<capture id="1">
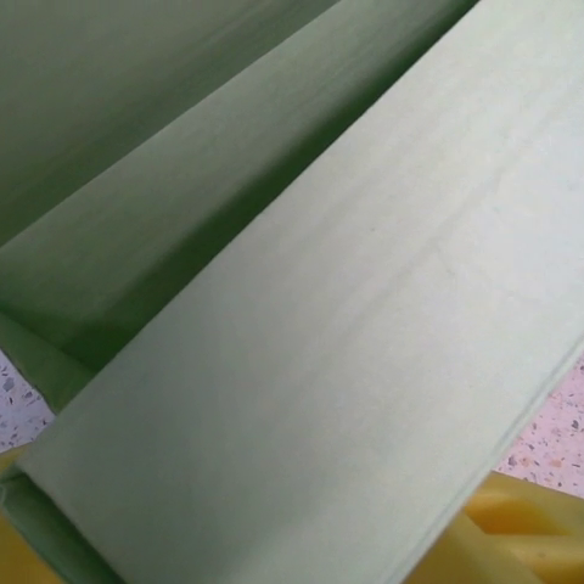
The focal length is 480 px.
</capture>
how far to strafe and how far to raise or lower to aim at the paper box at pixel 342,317 Right 1.4 centimeters and up 4.4 centimeters
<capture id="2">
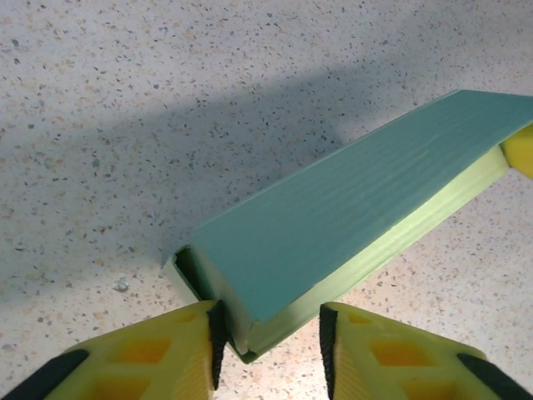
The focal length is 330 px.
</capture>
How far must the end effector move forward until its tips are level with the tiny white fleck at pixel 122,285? 6.8 centimeters
